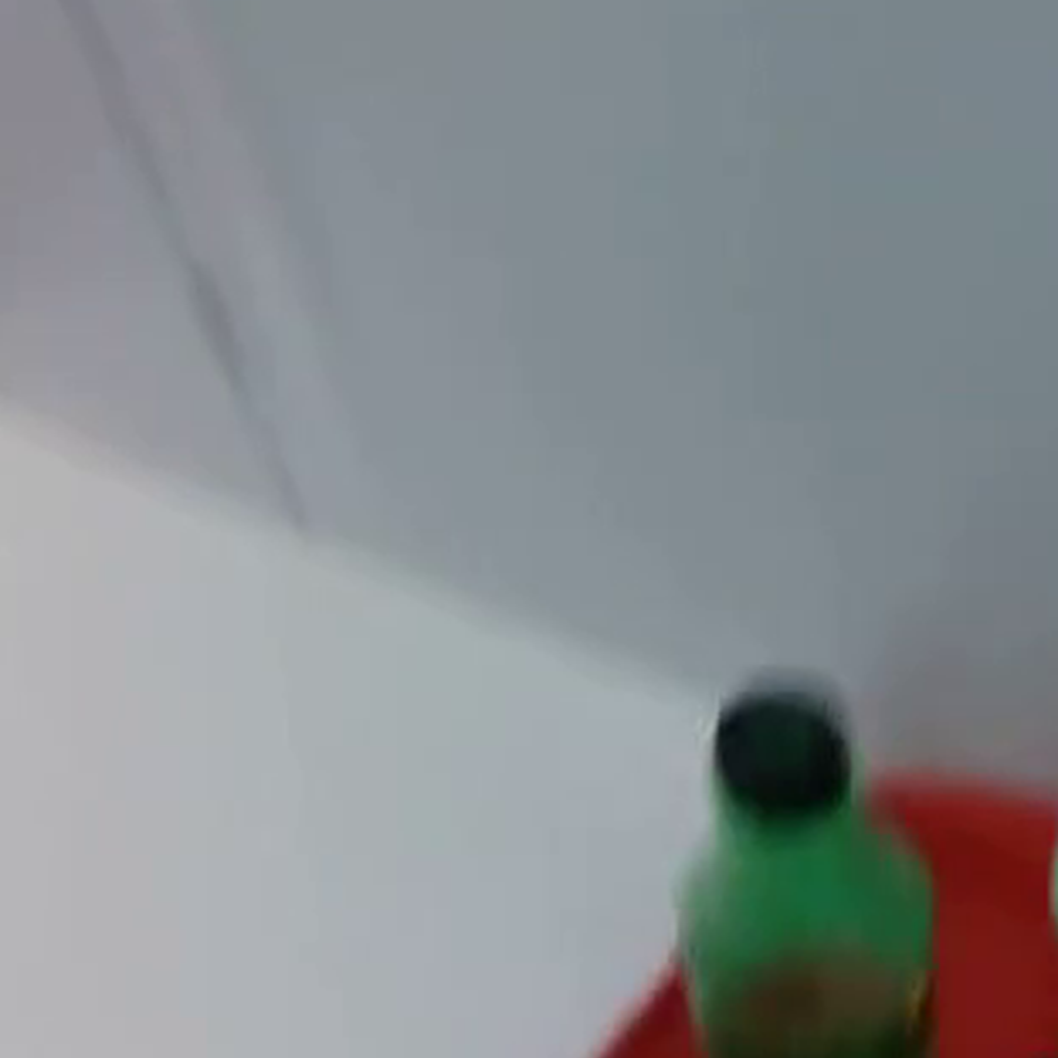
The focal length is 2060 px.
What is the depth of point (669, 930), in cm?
68.7
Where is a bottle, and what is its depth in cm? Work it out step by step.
Position in the image: (801, 907)
Endpoints: (686, 971), (931, 965)
Size in pixels = √((931 − 686)² + (971 − 965)²) = 245 px
Physical size ≈ 5.8 cm
Depth = focal length × physical size ÷ size in pixels = 2060 × 5.8 ÷ 245 = 48.8 cm
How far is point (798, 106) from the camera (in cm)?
48.5
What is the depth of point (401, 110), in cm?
56.4
